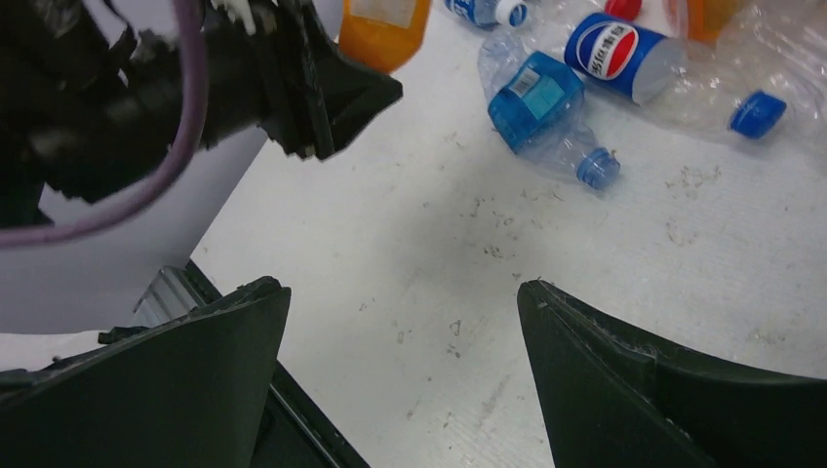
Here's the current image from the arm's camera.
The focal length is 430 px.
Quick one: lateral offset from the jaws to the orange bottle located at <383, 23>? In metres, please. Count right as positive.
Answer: -0.014
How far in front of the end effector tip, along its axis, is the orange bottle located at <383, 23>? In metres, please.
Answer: 0.199
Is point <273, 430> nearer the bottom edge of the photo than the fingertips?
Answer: yes
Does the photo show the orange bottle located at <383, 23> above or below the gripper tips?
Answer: above
